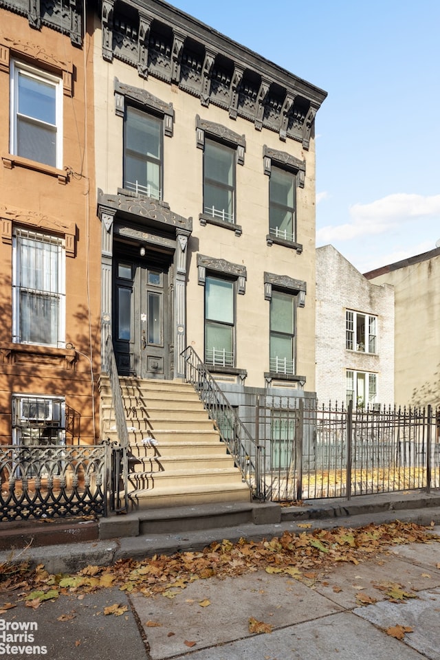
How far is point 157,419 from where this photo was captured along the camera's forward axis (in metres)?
8.59

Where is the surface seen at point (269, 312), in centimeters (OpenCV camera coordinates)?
(141, -50, 1286)

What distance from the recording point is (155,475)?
283 inches

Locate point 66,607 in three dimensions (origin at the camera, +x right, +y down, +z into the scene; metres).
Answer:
(-1.49, 2.70, 4.36)

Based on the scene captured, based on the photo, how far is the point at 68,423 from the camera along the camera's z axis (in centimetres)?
905

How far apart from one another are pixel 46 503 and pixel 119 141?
26.8 feet

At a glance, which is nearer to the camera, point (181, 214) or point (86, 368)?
point (86, 368)

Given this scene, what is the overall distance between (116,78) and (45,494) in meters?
9.22

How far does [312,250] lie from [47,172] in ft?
26.4

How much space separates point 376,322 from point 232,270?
38.4ft

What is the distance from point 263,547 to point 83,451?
2820 millimetres

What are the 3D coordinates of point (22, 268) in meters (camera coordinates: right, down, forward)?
(-4.01, -1.25, 9.10)

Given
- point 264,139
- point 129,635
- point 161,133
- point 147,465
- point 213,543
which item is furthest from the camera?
point 264,139

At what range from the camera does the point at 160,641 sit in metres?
3.79

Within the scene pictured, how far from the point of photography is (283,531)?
660 cm

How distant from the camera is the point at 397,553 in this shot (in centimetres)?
627

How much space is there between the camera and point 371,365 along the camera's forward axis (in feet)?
66.9

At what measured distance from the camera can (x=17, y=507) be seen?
18.7 feet

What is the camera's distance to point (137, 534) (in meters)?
6.02

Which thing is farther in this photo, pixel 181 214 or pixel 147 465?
pixel 181 214

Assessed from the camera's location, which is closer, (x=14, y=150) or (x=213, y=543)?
(x=213, y=543)

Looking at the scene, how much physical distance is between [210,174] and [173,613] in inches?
416

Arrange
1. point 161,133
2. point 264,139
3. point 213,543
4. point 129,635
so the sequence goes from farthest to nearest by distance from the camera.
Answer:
point 264,139
point 161,133
point 213,543
point 129,635
